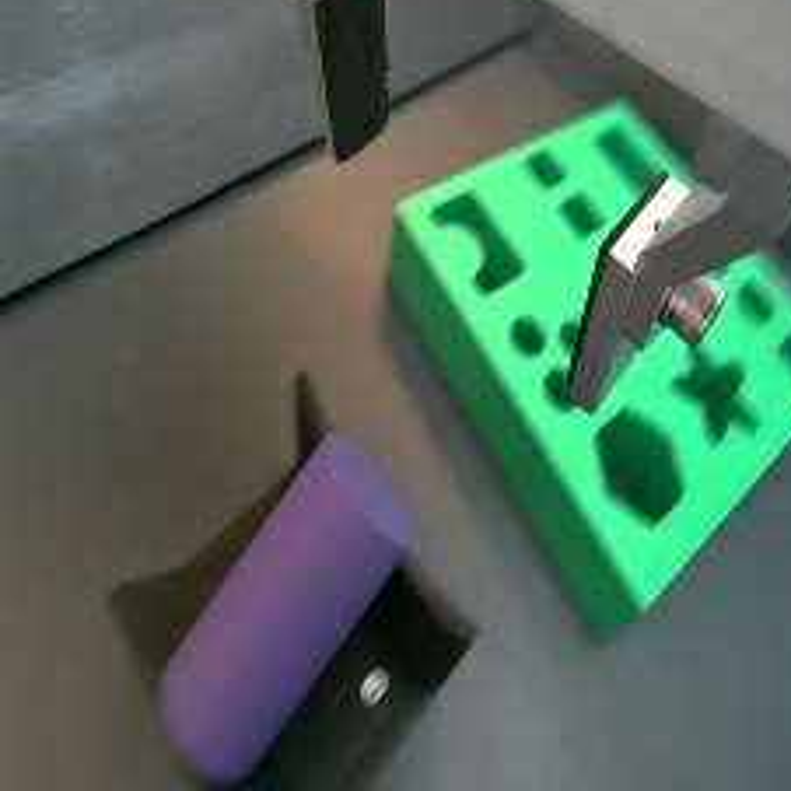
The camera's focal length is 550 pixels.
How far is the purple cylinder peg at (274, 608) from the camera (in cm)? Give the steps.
Physical size: about 4.9 cm
Opposite edges: (227, 575), (333, 649)
Apparent size = sqrt((333 - 227)^2 + (649 - 575)^2) = 129 px
Depth = focal length * physical size / apparent size = 550 * 4.9 / 129 = 20.9 cm
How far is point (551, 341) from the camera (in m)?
0.329
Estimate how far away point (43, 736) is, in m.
0.238
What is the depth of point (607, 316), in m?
0.119
